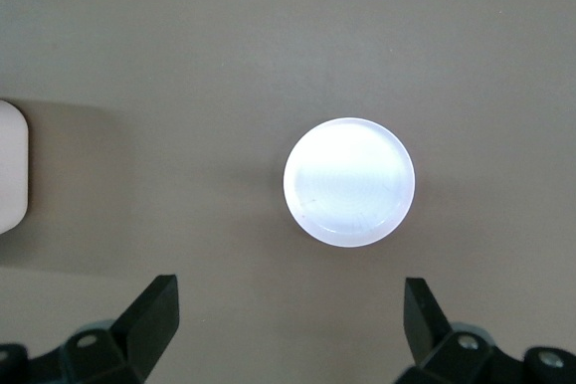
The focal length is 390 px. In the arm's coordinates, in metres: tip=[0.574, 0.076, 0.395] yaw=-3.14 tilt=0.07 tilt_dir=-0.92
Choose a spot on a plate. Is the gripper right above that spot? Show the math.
Plate: at (348, 177)
Spot straight below the gripper: (322, 171)
Offset right in the picture ~ 0.038 m
Offset up in the picture ~ -0.009 m
Picture right, in the arm's axes = (cos(yaw), sin(yaw)) = (cos(-3.14), sin(-3.14)) = (-1.000, -0.002)
Picture up, in the arm's axes = (-sin(yaw), cos(yaw)) = (0.002, -1.000)
Move = offset right * picture right + offset up * picture up = 0.038 * (-1.000, -0.002) + (-0.009) * (0.002, -1.000) = (-0.038, 0.009) m
Goal = tip + move = (0.574, 0.076) + (-0.038, 0.009) = (0.536, 0.085) m
Length of the move = sqrt((-0.038)**2 + 0.009**2) = 0.039 m
Lined up (within 0.02 m)? 0.039 >= 0.02, so no
